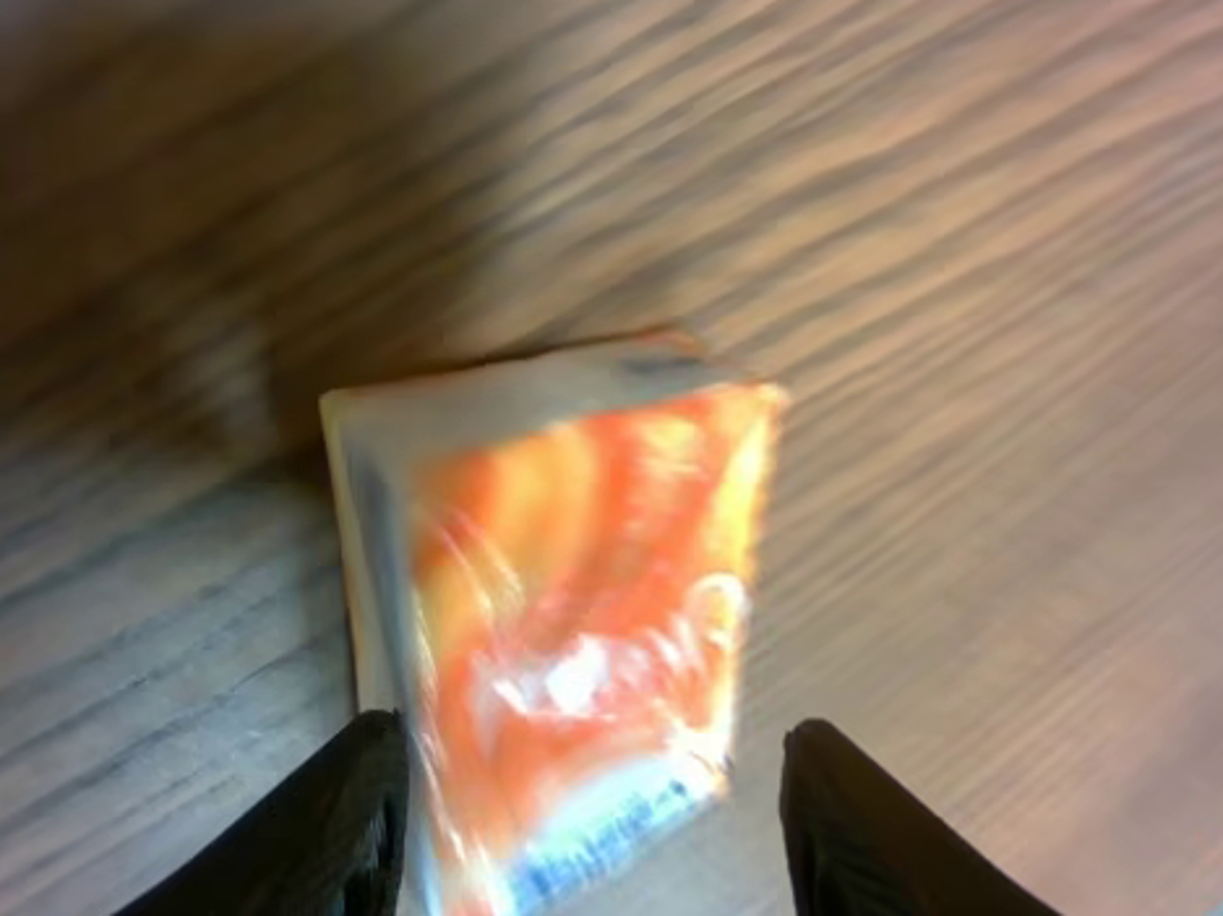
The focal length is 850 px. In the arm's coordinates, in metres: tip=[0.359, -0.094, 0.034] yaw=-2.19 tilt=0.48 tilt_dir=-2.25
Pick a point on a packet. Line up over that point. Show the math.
Packet: pixel (548, 478)
Going straight down, the gripper lands at: (563, 702)
Gap right in the picture ≈ 0.000 m
Gap up in the picture ≈ 0.029 m
Picture right, in the arm's axes = (cos(yaw), sin(yaw)) = (cos(-2.19), sin(-2.19)) = (-0.580, -0.814)
Picture up, in the arm's axes = (-sin(yaw), cos(yaw)) = (0.814, -0.580)
Move = gap right × picture right + gap up × picture up = 0.000 × (-0.580, -0.814) + 0.029 × (0.814, -0.580) = (0.024, -0.017) m
New position = tip + move = (0.359, -0.094) + (0.024, -0.017) = (0.383, -0.111) m
Length of the move = √(0.024² + (-0.017)²) = 0.029 m
Lined up already (within 0.02 m)? 0.029 ≥ 0.02, so no
